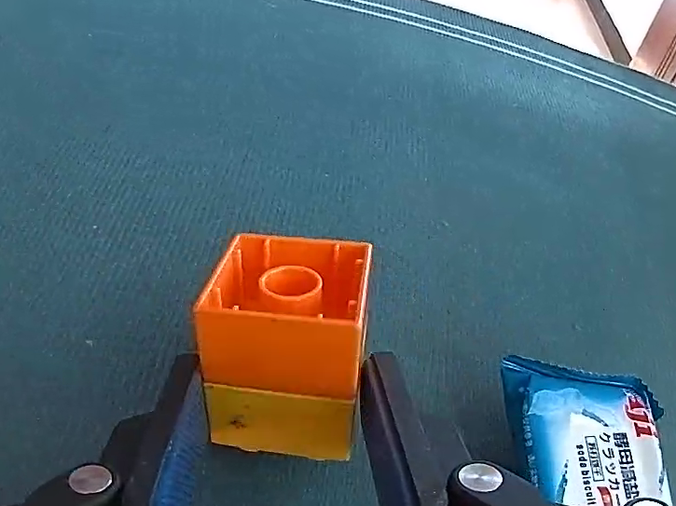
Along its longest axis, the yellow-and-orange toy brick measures two inches.
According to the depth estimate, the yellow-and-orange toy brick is five inches from the camera.
